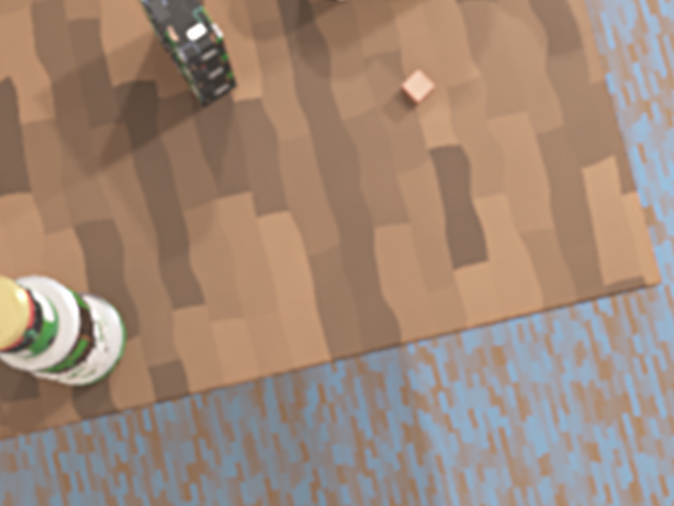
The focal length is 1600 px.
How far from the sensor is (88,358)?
138.8 centimetres

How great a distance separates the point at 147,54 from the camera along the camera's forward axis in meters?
1.54

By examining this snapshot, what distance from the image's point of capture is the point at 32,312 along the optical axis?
114.4cm

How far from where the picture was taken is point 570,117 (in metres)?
1.53

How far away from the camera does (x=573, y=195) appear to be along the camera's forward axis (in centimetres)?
152.7
